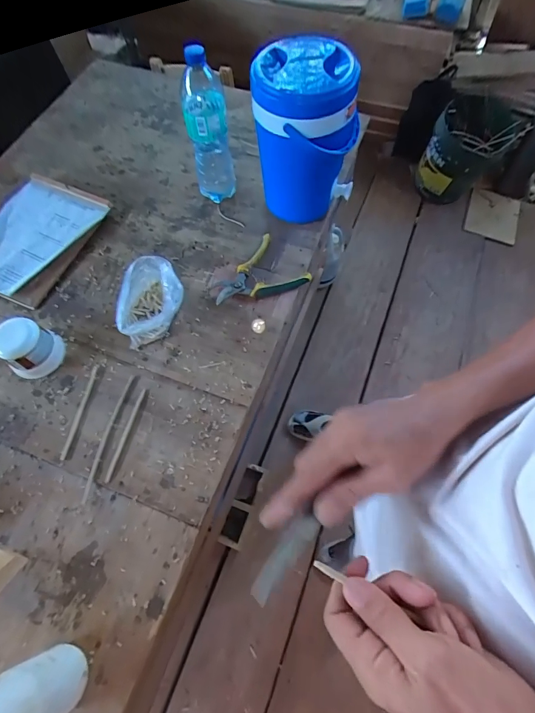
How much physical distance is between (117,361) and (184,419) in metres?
0.171

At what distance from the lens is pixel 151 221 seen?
80.2 centimetres

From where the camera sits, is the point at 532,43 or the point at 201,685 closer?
the point at 201,685

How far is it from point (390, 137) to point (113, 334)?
80.46 inches

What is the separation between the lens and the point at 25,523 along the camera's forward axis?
566mm

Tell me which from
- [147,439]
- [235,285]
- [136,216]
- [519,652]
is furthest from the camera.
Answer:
[136,216]

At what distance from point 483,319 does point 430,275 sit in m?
0.295

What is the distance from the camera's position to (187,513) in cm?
55.7

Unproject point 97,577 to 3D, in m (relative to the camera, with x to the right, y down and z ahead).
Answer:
(-0.243, 0.317, 0.533)

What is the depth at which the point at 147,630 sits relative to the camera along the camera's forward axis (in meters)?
0.501

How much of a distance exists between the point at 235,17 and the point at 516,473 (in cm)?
203.8

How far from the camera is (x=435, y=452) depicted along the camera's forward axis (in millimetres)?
288

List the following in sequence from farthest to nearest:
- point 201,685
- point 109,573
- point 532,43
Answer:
point 532,43
point 201,685
point 109,573

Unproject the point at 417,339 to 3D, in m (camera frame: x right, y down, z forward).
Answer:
(0.618, -0.069, 1.537)

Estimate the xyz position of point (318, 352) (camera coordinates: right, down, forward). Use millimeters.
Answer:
(196, -15, 1442)

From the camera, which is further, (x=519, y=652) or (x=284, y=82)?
(x=284, y=82)

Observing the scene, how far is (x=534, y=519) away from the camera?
0.782ft

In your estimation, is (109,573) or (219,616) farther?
(219,616)

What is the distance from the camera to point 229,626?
3.709ft

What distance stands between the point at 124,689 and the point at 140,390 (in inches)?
16.05

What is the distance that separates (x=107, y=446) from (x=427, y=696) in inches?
21.34

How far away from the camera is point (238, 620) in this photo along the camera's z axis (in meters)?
1.137

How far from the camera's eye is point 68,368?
2.205 feet
